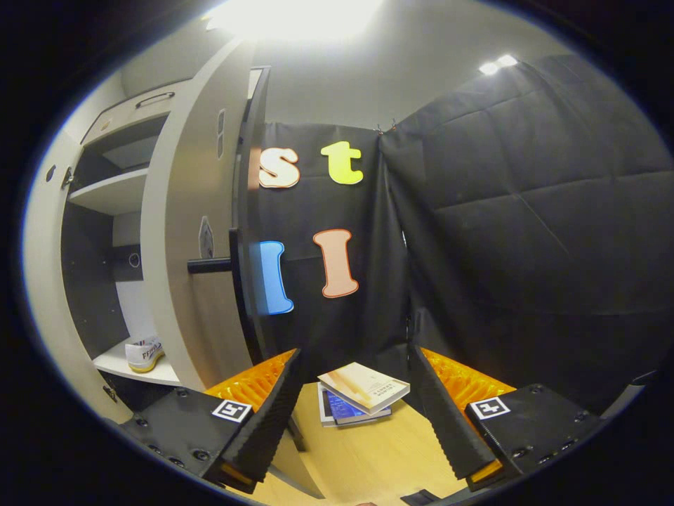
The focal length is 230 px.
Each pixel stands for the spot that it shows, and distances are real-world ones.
The distance separating point (282, 417) and point (423, 228) is roughly 88.4 cm.
The distance separating point (432, 144) and point (338, 326) is roughly 93.3 cm.
The distance separating point (373, 316) and point (375, 323) is roughly 3.8 cm.
The scene depth at point (282, 417) is 8.3 cm.
